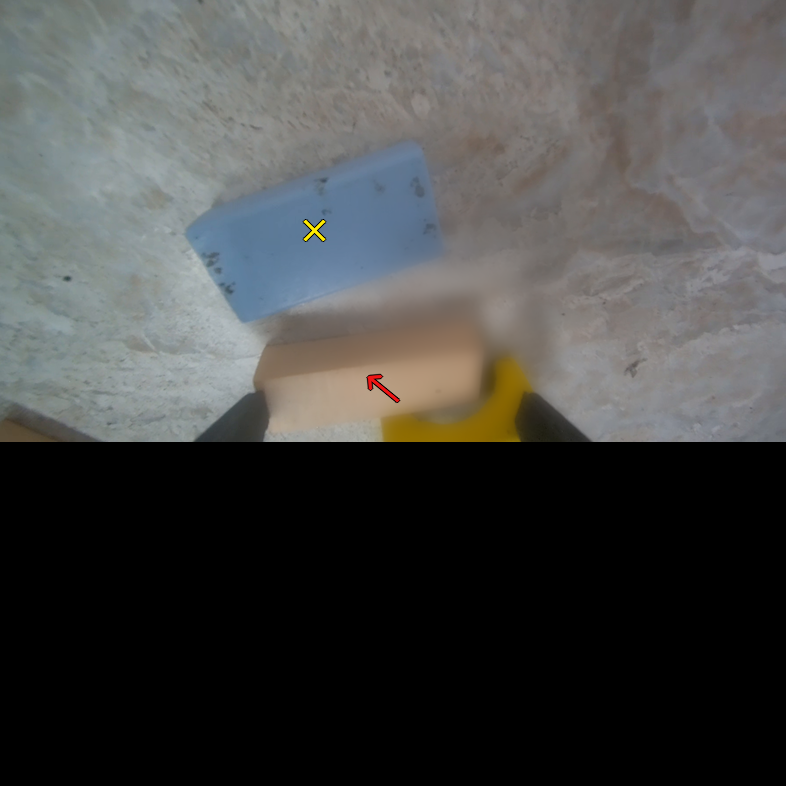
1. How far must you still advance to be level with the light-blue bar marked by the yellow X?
0.6 centimeters.
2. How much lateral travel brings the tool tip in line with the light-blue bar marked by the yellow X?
Left 1.9 centimeters.
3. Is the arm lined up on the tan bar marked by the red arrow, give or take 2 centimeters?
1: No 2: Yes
2
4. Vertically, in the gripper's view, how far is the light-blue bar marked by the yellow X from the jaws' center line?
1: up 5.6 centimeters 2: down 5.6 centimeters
1
